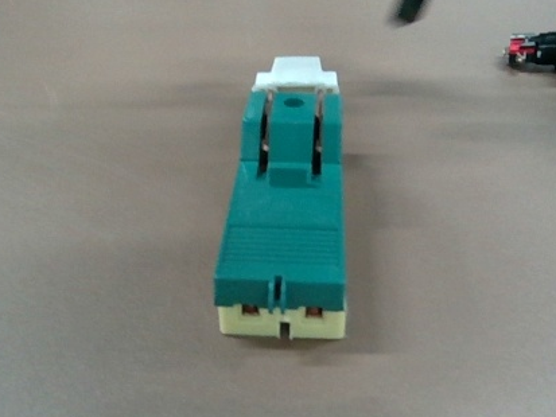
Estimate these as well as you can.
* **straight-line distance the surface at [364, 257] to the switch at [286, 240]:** 49 mm.
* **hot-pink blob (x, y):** Hot-pink blob not found.
